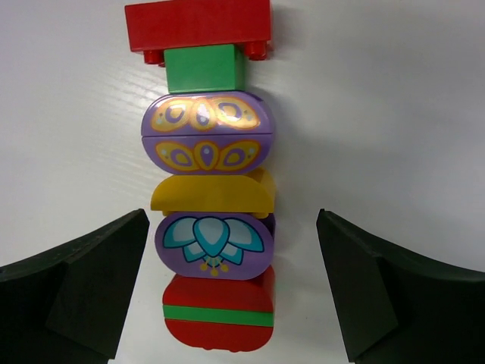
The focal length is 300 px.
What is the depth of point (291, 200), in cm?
17.2
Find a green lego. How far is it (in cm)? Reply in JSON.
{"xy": [209, 67], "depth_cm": 13.1}
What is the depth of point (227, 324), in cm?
16.5
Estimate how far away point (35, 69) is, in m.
0.172
